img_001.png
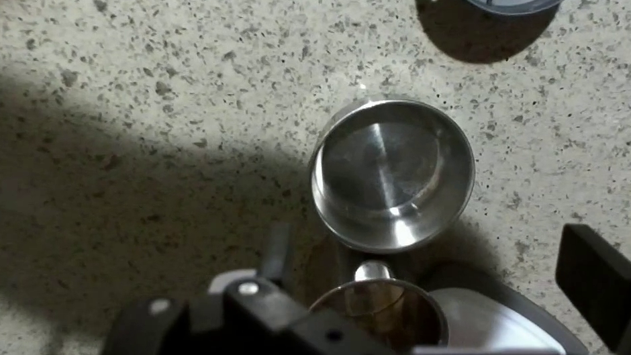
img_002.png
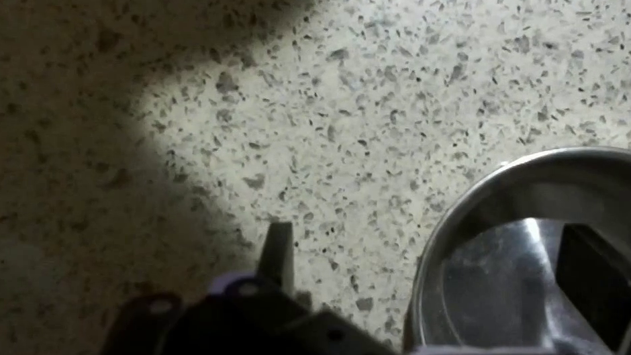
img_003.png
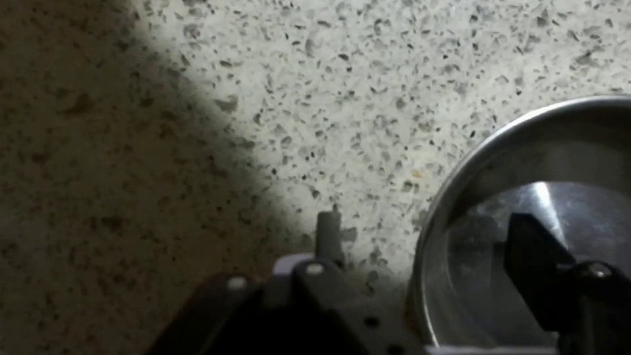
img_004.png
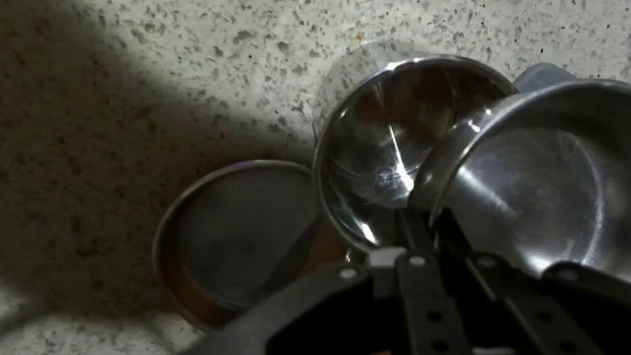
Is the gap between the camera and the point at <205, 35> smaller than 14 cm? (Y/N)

N

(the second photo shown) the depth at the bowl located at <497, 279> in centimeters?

Maybe 19.7 cm.

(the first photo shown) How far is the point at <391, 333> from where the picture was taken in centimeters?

I'd estimate 35.4 cm.

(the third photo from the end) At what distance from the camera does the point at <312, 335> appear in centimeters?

Somewhere near 9.1 cm.

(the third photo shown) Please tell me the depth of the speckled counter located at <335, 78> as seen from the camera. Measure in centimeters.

The depth is 18.9 cm.

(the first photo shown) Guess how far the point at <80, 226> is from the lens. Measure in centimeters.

Roughly 37.4 cm.

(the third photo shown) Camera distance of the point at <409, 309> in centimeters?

I'd estimate 19.4 cm.

